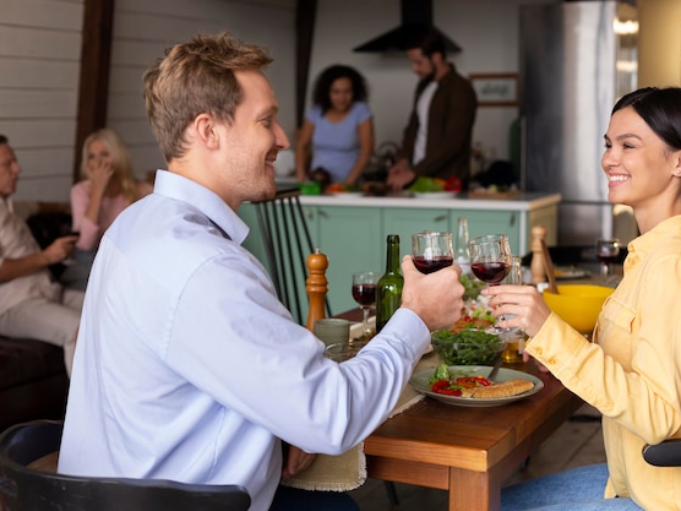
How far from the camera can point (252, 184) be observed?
1784 millimetres

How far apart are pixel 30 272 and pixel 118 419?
3.27 metres

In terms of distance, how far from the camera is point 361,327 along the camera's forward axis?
279cm

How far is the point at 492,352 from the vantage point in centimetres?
230

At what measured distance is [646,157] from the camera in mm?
1954

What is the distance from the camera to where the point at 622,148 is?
200 cm

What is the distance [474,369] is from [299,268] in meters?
4.20

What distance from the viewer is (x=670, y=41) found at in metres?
10.3

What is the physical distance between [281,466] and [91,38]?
5005mm

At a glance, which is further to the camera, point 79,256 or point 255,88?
point 79,256

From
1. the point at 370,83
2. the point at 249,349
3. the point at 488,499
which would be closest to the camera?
the point at 249,349

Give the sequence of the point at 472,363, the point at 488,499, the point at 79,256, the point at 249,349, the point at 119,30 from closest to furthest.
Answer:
the point at 249,349
the point at 488,499
the point at 472,363
the point at 79,256
the point at 119,30

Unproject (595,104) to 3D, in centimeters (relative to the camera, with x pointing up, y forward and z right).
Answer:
(101, 684, 171)

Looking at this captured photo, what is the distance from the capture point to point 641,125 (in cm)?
196

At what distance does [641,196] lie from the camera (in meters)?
1.99

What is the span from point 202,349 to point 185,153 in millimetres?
397

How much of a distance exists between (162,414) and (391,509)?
209 centimetres

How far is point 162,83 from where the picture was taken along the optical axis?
5.69ft

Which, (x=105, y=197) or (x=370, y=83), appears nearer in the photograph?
(x=105, y=197)

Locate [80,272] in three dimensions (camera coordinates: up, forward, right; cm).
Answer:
(-9, 523, -133)

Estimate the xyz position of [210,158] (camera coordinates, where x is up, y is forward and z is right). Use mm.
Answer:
(166, 1753, -223)

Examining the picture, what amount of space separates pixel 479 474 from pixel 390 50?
7.93 m

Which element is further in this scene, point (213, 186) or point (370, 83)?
point (370, 83)
